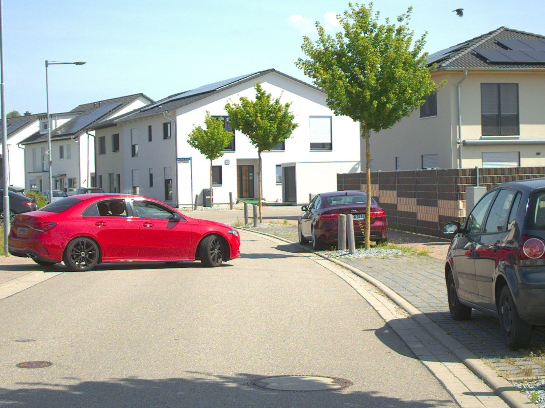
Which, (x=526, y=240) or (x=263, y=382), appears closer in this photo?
(x=263, y=382)

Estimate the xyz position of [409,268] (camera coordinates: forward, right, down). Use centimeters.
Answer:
(2129, 249, 116)

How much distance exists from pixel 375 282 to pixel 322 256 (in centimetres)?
766

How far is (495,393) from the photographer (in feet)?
27.7

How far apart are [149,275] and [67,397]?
1174cm

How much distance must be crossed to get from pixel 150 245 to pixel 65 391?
1315cm

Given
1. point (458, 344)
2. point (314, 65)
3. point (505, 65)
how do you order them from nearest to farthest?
point (458, 344) → point (314, 65) → point (505, 65)

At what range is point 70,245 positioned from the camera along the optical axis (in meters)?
20.8

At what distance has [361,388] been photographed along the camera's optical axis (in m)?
8.68

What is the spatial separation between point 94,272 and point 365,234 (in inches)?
273

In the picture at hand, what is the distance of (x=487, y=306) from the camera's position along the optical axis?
11180mm

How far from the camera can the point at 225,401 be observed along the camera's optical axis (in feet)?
26.5

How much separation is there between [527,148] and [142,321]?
118 feet

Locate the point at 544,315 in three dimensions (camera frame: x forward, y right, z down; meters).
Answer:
(9.61, 2.23, 0.91)

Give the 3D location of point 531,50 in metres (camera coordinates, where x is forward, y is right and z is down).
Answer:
(47.90, 10.59, -6.27)

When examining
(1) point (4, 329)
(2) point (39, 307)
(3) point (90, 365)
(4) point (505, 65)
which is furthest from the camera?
(4) point (505, 65)

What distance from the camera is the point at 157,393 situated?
839 centimetres

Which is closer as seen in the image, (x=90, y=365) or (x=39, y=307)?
(x=90, y=365)

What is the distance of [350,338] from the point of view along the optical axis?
455 inches

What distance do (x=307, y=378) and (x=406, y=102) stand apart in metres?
17.1

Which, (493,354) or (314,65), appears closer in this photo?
(493,354)

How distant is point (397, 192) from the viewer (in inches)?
1475

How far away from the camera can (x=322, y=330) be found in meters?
12.3
